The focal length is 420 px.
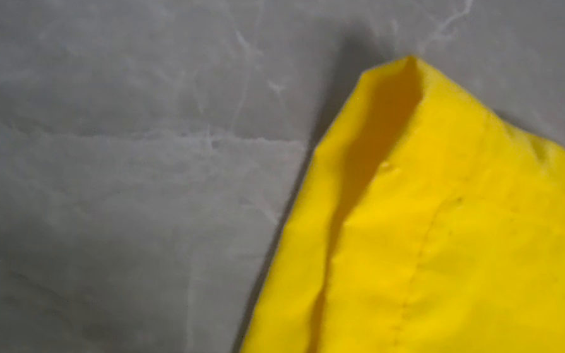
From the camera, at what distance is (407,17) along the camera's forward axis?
0.445ft

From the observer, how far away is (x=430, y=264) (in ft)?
0.39

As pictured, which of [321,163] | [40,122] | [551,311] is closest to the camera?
[40,122]

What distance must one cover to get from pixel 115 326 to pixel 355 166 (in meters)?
0.07

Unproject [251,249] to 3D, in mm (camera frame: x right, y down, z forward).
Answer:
(-8, 17, 105)

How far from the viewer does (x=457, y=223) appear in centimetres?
12.3

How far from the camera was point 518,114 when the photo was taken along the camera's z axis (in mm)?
150

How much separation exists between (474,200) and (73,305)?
106mm

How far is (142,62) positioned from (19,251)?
4.9 cm

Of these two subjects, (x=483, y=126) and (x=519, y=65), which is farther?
(x=519, y=65)

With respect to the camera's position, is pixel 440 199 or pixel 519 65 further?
pixel 519 65

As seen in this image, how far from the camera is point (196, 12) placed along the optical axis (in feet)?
0.35

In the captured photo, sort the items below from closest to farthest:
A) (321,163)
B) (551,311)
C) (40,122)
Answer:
(40,122)
(321,163)
(551,311)

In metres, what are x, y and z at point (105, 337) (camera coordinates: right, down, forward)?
(-0.040, 0.034, 0.086)

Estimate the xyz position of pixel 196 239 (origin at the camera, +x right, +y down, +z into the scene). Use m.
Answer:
(-0.021, 0.014, 0.099)

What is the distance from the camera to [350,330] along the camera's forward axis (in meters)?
0.11

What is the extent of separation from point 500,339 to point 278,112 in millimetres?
88

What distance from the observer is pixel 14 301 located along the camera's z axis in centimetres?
7.9

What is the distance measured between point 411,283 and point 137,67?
0.282ft

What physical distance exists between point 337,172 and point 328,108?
1.7cm

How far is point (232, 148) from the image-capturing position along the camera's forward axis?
0.11 m

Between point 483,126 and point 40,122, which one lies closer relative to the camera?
point 40,122

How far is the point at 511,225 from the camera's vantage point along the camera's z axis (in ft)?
0.43
